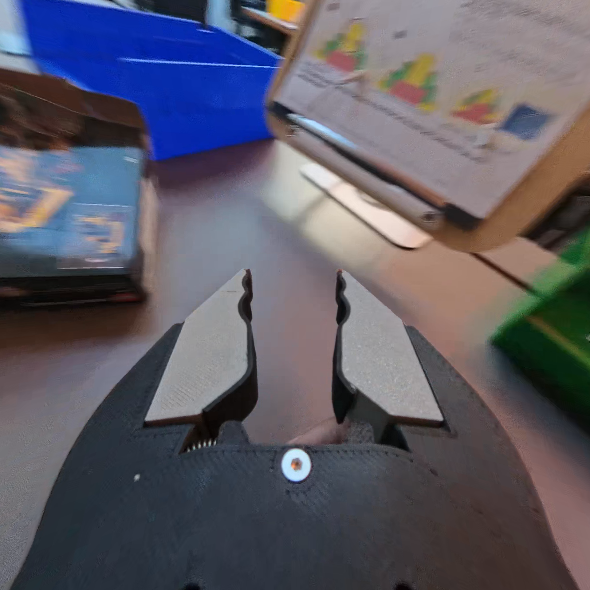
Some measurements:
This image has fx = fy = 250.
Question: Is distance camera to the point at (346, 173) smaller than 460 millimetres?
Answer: Yes

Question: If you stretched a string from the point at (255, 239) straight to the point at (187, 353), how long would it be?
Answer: 213 millimetres

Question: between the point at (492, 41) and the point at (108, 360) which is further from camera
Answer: The point at (492, 41)

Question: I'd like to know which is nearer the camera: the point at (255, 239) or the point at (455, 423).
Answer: The point at (455, 423)

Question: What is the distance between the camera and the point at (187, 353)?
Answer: 80 millimetres

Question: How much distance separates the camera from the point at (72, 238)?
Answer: 159 millimetres

